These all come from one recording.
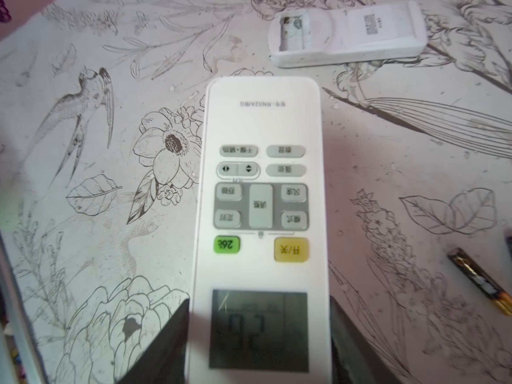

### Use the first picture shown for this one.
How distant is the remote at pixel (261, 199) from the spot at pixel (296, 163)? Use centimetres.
2.1

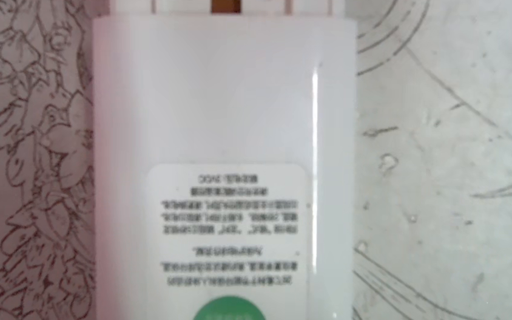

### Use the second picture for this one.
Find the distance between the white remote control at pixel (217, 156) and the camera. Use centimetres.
7.7

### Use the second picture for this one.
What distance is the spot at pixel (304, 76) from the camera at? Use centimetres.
7.8

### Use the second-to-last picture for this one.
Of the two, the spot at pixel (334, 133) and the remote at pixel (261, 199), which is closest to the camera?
remote at pixel (261, 199)

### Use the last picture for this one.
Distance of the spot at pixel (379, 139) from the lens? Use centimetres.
9.8

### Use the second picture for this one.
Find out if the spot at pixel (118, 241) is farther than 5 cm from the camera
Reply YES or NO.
YES

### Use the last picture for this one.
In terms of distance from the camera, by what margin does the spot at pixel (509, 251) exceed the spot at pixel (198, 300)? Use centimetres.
2.1

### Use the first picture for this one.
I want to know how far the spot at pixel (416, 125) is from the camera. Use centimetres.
18.7

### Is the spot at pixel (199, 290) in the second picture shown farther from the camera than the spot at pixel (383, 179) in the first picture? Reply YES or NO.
NO

